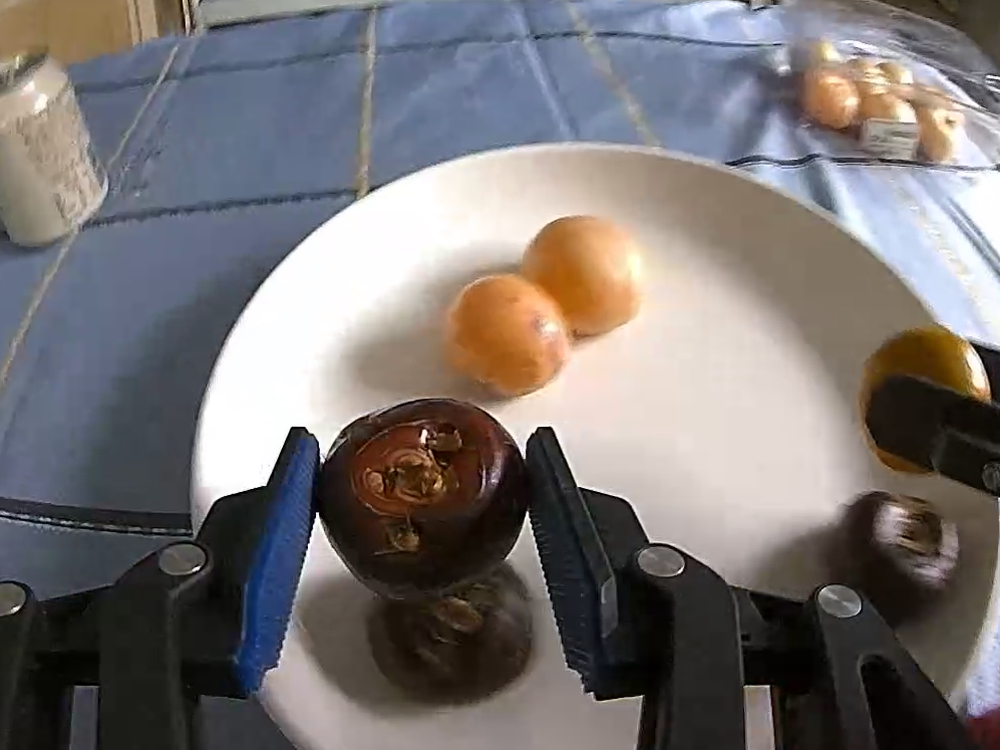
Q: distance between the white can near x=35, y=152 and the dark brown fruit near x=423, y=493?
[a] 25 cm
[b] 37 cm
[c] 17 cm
[a]
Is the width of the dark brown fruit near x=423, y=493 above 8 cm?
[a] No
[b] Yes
[a]
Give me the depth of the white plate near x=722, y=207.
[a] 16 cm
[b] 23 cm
[b]
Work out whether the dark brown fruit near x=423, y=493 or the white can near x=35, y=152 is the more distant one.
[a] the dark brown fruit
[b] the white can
[b]
